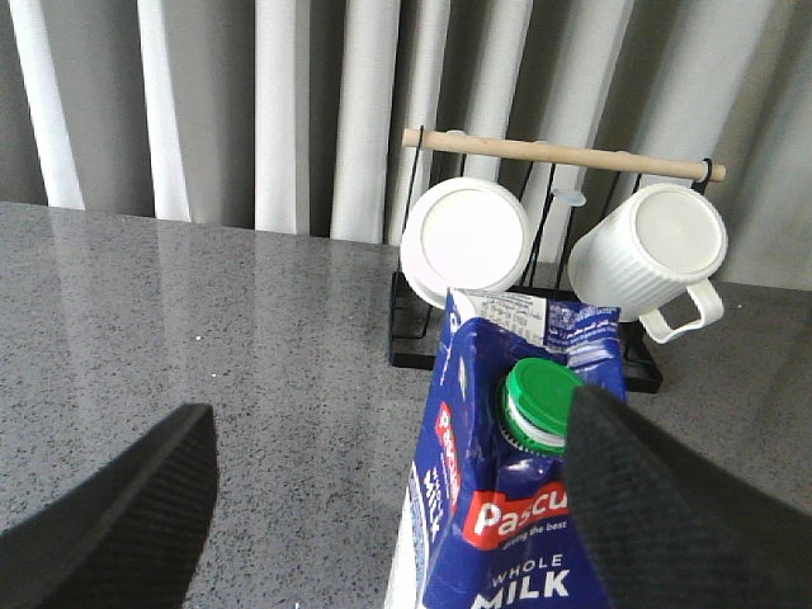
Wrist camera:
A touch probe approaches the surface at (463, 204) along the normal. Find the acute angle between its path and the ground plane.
34 deg
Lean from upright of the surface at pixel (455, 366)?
1 deg
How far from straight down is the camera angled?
57 deg
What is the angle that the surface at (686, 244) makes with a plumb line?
51 deg
